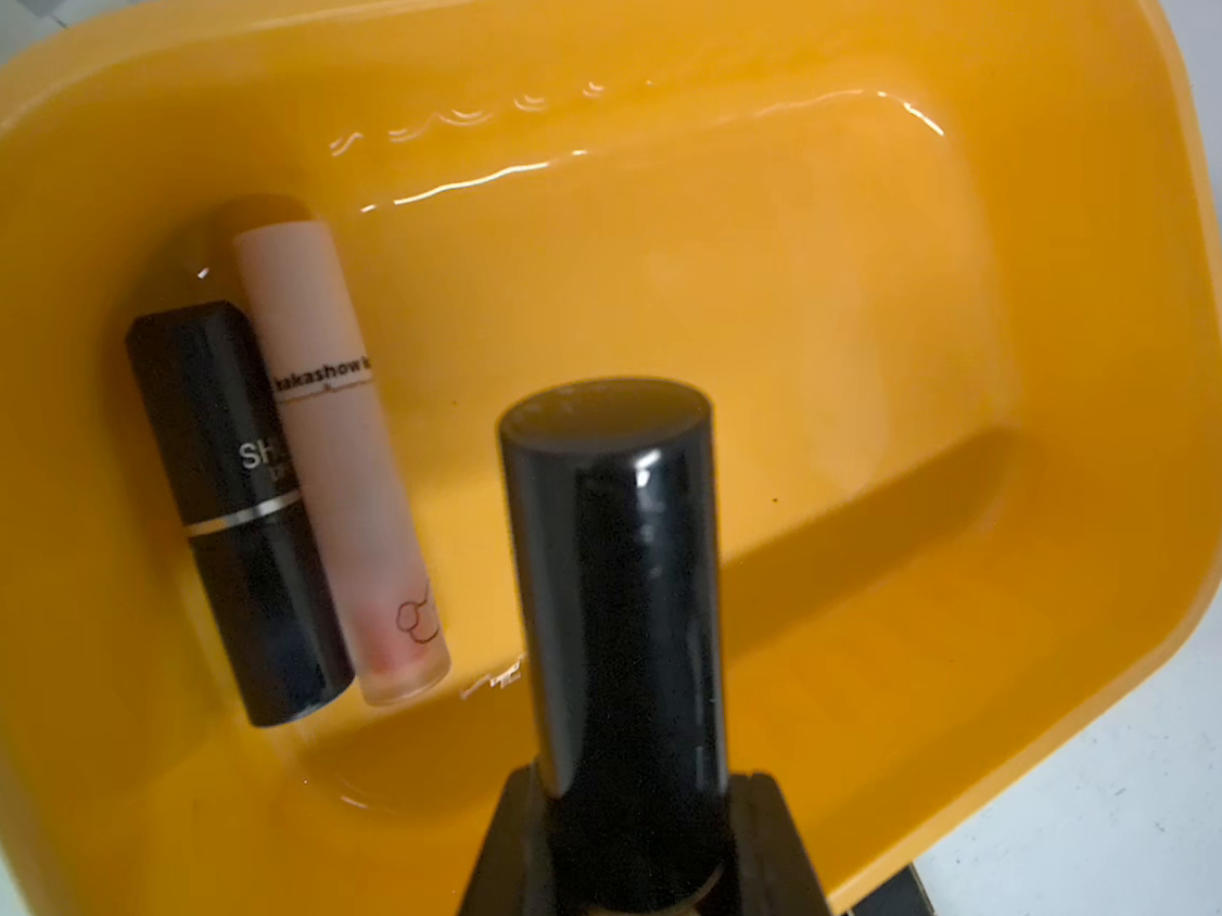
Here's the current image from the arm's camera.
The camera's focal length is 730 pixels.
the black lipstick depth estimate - 13.6 cm.
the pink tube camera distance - 14.4 cm.
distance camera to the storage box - 20.5 cm.
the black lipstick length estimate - 7.5 cm.
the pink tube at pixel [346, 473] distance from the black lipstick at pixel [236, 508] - 1.9 cm.
